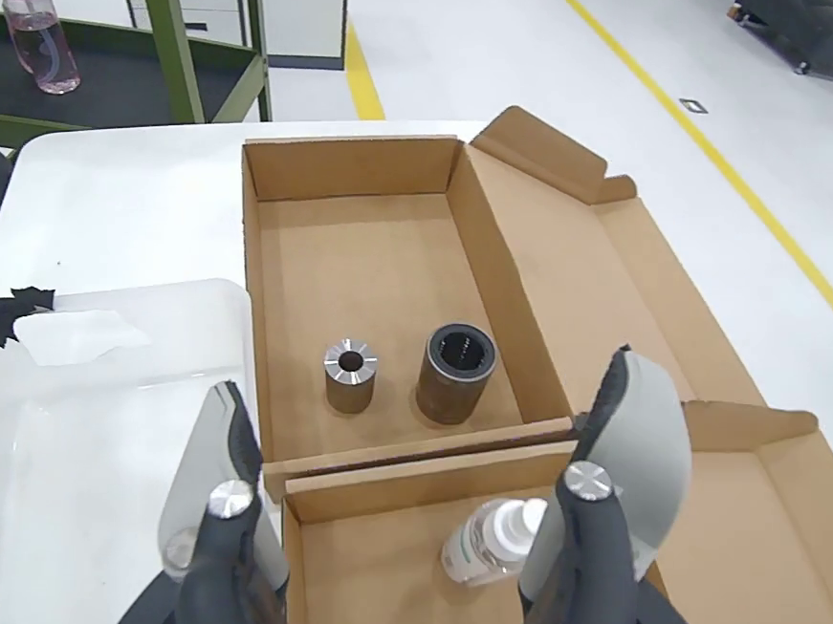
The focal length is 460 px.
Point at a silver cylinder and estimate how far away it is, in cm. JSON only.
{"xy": [351, 375], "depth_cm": 32.9}
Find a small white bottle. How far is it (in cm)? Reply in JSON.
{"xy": [493, 536], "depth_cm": 22.5}
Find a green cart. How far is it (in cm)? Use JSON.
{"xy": [161, 29], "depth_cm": 55.7}
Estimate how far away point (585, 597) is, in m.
0.069
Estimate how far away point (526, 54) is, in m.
2.030
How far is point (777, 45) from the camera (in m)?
2.796
